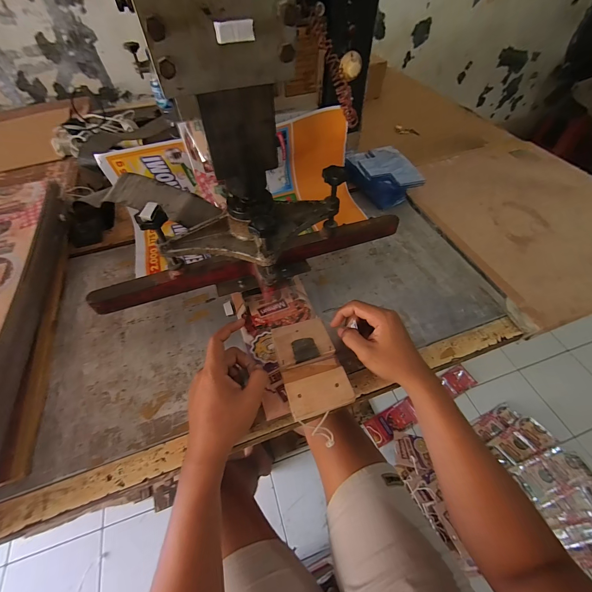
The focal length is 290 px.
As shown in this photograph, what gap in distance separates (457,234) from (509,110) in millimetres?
2343

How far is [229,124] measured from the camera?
10.72 inches

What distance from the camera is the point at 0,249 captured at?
1.586ft

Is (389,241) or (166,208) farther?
(389,241)

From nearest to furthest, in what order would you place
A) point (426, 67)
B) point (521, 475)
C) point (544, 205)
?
point (544, 205)
point (521, 475)
point (426, 67)

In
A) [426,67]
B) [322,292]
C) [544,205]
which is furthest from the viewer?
[426,67]

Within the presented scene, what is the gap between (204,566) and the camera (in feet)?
1.002

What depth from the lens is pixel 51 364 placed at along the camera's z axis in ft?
1.390

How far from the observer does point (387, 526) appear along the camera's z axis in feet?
1.504

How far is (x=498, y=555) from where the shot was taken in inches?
12.74

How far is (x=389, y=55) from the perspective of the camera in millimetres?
1566

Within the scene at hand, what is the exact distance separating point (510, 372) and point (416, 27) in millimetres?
1844

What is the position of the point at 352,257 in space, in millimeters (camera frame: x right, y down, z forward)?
(108, -74, 550)

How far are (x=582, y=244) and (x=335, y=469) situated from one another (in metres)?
0.647

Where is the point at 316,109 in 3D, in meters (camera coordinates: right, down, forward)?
(0.039, -0.358, 0.552)

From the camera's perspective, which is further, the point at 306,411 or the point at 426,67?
the point at 426,67

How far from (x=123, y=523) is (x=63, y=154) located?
1.224 metres

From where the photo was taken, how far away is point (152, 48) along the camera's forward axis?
0.210 metres

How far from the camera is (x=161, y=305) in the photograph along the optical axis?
492mm

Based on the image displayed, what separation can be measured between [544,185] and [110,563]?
5.606ft

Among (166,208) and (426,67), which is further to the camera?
(426,67)

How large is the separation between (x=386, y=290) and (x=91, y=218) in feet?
2.008

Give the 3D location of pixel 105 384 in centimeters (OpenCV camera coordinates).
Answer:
(-27.0, 12.6, 40.9)
